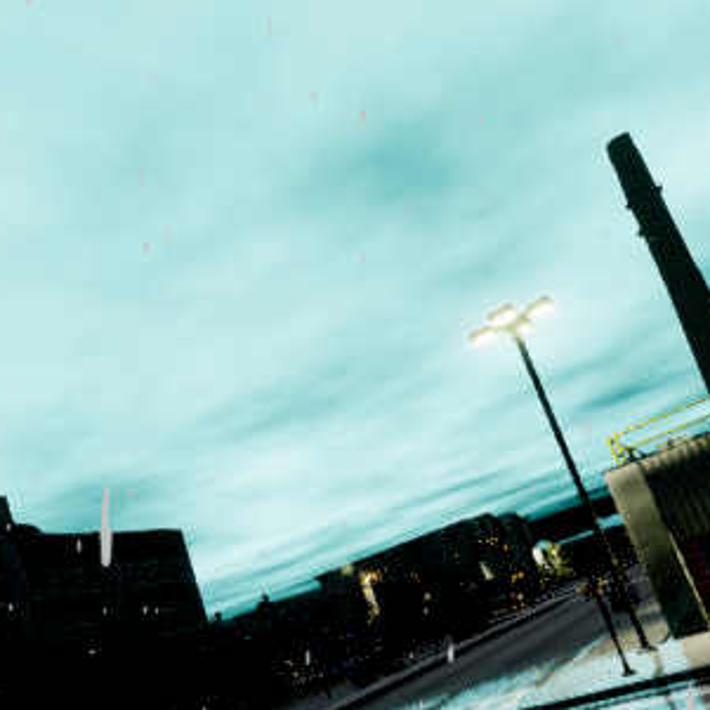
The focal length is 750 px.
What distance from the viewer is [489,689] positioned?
23905 mm

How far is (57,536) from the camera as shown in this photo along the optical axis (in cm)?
4671

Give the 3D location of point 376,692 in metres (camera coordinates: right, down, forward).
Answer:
(0.97, 16.16, 33.81)

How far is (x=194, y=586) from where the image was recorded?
5553 centimetres

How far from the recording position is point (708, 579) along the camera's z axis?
20.3 meters

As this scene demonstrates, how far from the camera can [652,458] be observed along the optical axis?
21.6 metres

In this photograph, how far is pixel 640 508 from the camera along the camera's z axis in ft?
69.7

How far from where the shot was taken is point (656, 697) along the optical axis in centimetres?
1490

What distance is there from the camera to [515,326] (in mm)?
23002

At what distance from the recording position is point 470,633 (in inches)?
2375
